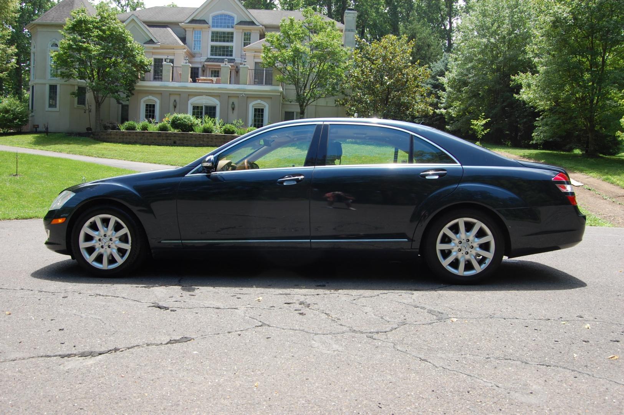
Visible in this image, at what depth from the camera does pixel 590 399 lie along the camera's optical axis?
2.90 meters

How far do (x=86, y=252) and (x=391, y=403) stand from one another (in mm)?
3882

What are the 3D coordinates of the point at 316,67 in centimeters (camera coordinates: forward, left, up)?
(3331, -29, 882)

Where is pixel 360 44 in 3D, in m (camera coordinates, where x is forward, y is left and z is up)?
(33.69, -3.06, 10.36)

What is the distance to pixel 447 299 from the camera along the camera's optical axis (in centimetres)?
478

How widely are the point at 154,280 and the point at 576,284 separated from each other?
170 inches

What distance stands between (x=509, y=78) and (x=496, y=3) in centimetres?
540

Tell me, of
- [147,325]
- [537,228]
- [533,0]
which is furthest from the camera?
[533,0]

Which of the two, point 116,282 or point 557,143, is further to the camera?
point 557,143

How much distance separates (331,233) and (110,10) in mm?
33720

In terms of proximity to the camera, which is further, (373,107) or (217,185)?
(373,107)

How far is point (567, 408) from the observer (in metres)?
2.79

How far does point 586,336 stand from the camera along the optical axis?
3.88 meters

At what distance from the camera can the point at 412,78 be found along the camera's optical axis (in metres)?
28.8

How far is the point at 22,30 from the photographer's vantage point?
2361 inches

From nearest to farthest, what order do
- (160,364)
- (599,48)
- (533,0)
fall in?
1. (160,364)
2. (599,48)
3. (533,0)

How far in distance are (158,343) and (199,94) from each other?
3308cm

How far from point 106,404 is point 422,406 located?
1.67 metres

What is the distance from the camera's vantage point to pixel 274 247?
532 cm

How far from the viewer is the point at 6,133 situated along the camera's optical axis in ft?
114

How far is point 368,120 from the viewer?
5.59 meters

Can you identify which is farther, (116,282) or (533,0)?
(533,0)

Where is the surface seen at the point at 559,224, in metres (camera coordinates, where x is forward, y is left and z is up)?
(5.24, -2.45, -0.17)
